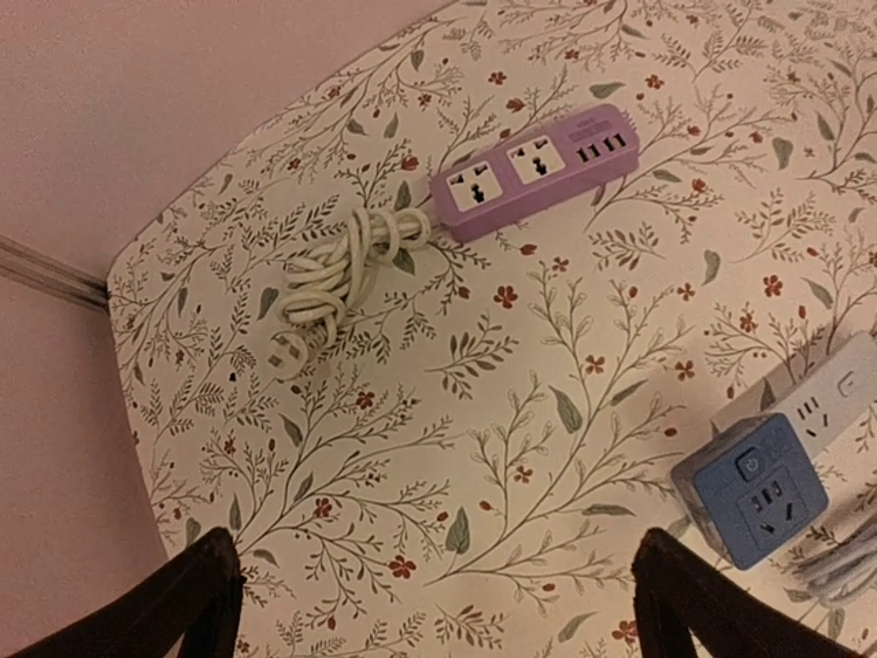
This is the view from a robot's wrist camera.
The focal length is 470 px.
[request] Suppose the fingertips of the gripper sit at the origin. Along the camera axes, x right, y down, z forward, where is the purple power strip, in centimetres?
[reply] [11.2, -17.8, 21.8]
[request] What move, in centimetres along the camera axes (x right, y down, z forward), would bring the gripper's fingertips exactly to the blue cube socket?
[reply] [14.9, 2.5, 8.5]
